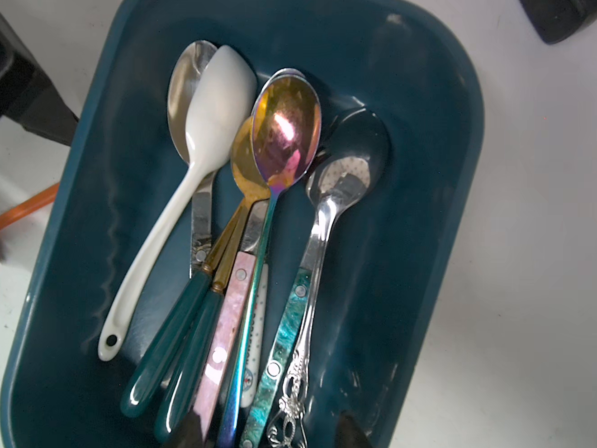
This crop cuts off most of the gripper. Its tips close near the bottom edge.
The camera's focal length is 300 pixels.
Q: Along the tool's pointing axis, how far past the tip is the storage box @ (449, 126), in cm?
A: roughly 8.7 cm
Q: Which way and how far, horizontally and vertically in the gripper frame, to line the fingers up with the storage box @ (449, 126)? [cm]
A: right: 8.6 cm and up: 7.5 cm
